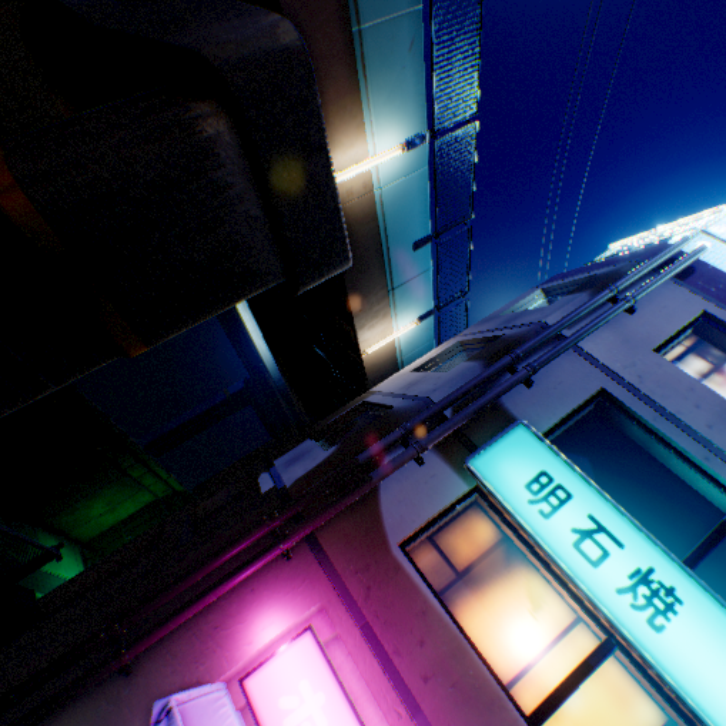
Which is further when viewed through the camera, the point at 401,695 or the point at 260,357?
the point at 260,357

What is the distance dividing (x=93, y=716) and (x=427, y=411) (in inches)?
246

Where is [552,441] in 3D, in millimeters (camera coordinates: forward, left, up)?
(8213, -3528, -1463)

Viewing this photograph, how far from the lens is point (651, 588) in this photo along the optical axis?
585 centimetres

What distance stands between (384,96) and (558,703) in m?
9.87

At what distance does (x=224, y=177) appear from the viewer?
7.15m

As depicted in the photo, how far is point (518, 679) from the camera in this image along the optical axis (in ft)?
19.8

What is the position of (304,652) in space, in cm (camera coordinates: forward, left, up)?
(622, 79, -399)

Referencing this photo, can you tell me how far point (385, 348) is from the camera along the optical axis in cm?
1334

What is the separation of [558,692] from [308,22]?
33.0 feet

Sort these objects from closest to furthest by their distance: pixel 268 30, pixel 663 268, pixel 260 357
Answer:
1. pixel 268 30
2. pixel 663 268
3. pixel 260 357

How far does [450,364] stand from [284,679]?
26.0 feet

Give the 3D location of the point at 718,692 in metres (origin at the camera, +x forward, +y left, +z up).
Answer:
(5.06, -4.24, -3.93)

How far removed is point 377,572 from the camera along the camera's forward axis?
6.65 meters

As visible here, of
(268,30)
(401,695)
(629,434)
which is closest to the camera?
(401,695)

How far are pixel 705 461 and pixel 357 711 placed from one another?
634 cm

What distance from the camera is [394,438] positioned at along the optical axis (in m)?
7.61

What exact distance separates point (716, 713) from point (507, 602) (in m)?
2.64

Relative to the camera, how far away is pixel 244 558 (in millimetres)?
7099

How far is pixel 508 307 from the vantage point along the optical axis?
12.6 m

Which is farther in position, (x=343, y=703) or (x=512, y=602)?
(x=512, y=602)

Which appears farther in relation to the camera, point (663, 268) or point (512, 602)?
point (663, 268)

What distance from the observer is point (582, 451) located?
800 cm
